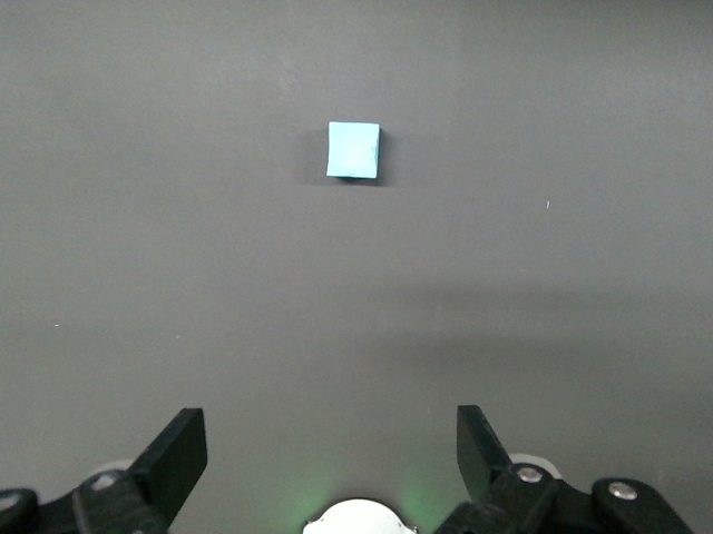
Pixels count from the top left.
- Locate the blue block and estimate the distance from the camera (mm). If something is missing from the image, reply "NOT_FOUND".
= (x=353, y=149), 500 mm
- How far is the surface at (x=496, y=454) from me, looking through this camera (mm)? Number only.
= 116
